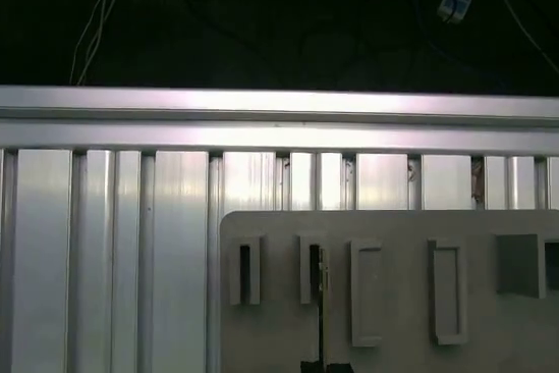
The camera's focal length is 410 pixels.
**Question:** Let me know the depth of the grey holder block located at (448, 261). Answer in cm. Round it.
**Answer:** 23 cm.

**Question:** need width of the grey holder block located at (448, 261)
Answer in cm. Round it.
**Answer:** 2 cm.

